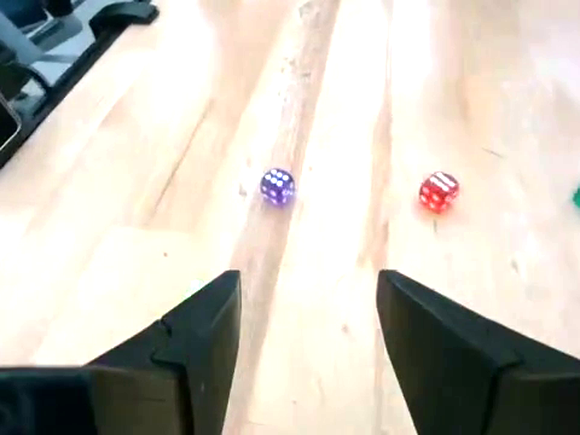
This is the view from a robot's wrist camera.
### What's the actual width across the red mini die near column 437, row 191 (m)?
The red mini die near column 437, row 191: about 0.020m.

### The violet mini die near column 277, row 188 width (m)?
0.017m, roughly.

